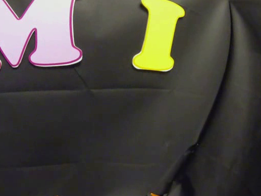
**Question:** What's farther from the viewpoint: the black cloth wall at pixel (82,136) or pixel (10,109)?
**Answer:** the black cloth wall at pixel (82,136)

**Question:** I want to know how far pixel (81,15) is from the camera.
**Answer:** 442 mm

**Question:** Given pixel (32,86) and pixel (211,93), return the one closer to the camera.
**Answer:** pixel (32,86)

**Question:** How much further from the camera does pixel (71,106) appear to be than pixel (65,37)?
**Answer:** 86 mm

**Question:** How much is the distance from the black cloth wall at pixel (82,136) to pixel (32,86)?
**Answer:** 279 mm

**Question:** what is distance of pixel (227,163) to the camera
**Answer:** 611 mm

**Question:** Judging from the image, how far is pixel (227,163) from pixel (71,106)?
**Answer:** 711 mm

